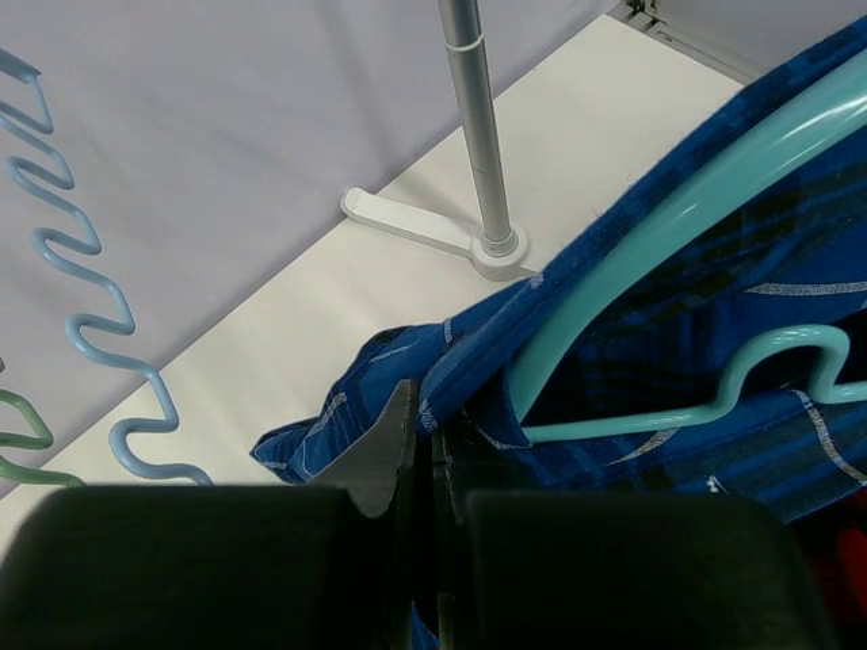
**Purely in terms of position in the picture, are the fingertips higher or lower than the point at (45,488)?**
Higher.

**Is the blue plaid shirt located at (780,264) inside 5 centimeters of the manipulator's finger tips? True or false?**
False.

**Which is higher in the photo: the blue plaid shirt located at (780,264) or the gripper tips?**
The blue plaid shirt located at (780,264).

